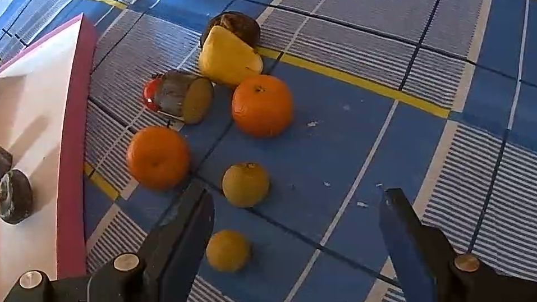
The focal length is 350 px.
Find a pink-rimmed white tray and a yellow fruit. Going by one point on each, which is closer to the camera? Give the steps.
Pink-rimmed white tray: at (30, 108), depth: about 28.9 cm
Yellow fruit: at (245, 182), depth: about 18.5 cm
Comparison: 18.5 < 28.9
Answer: yellow fruit
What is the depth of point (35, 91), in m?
0.30
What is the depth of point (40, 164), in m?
0.24
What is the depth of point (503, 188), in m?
0.17
